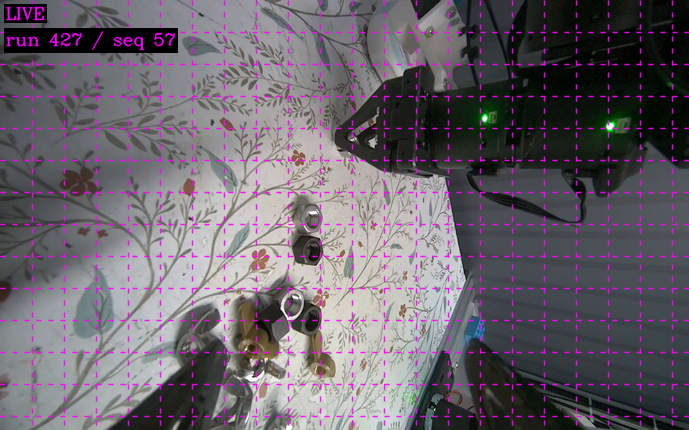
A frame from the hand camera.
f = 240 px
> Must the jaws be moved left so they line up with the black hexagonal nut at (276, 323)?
Yes
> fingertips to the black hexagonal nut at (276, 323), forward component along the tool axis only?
Approximately 61 millimetres
